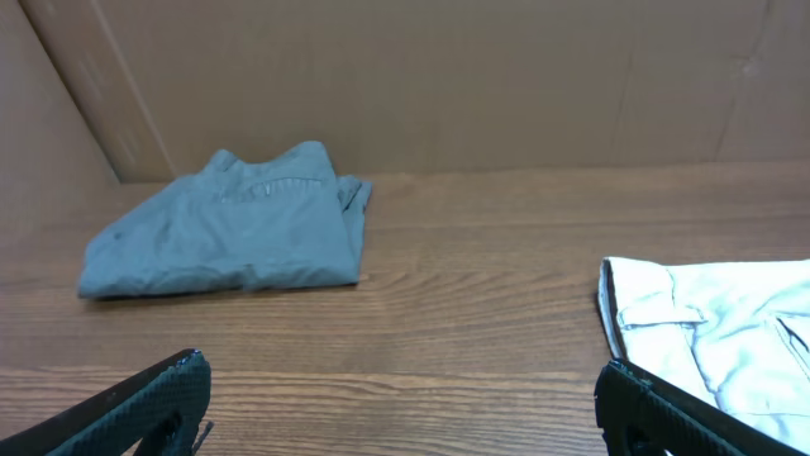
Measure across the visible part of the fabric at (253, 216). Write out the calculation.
Actual size ≈ 27.7 cm
Opposite edges: (112, 224), (363, 211)
Size in the image = sqrt((363 - 112)^2 + (224 - 211)^2) = 251 px
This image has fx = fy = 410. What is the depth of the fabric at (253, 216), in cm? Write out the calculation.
Depth = focal length * actual size / size in the image = 410 * 27.7 / 251 = 45.2 cm
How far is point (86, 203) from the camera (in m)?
0.609
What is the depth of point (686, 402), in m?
0.070
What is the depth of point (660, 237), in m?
0.425
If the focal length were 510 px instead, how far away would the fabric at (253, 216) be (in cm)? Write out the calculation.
Depth = focal length * actual size / size in the image = 510 * 27.7 / 251 = 56.3 cm
